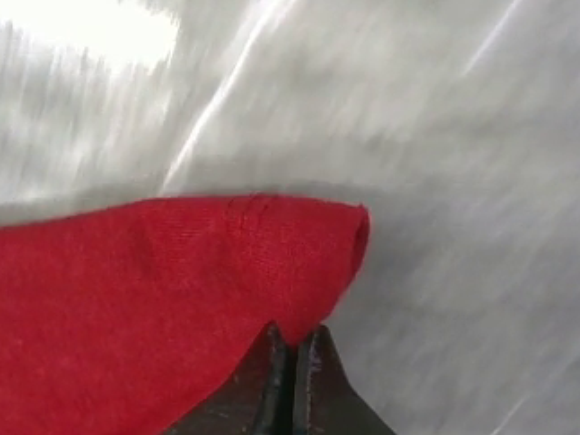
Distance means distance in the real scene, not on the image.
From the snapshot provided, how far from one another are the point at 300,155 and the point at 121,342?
2.35 inches

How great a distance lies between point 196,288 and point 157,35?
0.054 metres

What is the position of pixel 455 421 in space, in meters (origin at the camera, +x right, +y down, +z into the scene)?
(0.039, 0.049, 0.165)

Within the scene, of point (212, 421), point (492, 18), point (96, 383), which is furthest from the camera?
point (96, 383)

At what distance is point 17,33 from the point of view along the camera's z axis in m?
0.150

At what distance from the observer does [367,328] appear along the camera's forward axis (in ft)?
0.527

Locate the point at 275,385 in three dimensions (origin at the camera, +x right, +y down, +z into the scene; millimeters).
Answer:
(-2, 25, 105)

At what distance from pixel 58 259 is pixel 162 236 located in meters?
0.025

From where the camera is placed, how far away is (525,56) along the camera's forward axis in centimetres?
14.5

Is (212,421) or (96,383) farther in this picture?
(96,383)

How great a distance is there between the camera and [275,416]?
0.311 ft

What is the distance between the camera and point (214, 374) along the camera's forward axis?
0.162 metres

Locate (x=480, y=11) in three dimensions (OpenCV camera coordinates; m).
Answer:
(0.039, -0.042, 0.144)

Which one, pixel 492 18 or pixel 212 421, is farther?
pixel 492 18

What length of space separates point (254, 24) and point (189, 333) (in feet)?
0.226

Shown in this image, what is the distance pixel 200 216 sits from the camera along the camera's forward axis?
152mm

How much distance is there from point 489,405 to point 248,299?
2.47 inches

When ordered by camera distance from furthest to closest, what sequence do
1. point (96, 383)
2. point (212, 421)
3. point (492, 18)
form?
point (96, 383) > point (492, 18) > point (212, 421)

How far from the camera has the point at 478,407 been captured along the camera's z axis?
0.164 meters

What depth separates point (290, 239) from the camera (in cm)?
14.5

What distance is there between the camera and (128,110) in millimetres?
153

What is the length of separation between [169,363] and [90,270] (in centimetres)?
2.8
